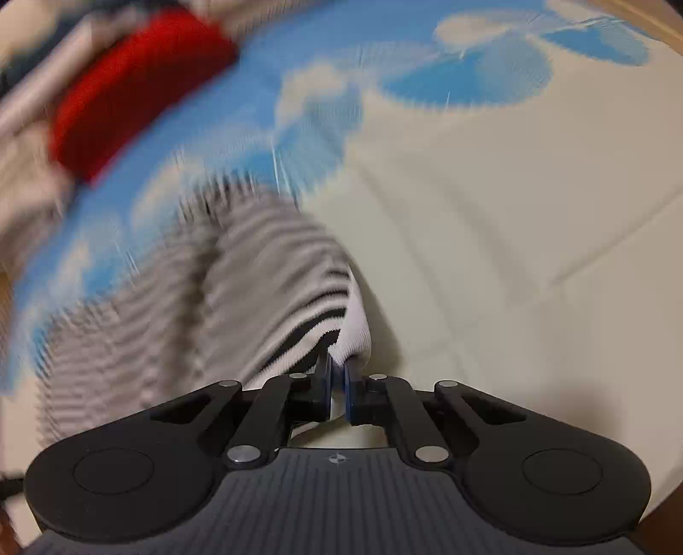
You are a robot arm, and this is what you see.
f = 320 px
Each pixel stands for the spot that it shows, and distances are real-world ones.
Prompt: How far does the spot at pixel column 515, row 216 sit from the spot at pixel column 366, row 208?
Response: Roughly 127 mm

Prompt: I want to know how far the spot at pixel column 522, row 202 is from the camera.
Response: Roughly 220 mm

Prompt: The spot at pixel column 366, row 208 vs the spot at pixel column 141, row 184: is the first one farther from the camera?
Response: No

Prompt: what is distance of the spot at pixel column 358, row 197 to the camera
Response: Roughly 283 mm

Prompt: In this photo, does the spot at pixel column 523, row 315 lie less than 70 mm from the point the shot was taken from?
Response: No

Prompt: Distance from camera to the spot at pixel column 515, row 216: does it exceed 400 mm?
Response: No

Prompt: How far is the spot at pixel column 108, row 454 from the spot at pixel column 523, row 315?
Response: Roughly 220 mm

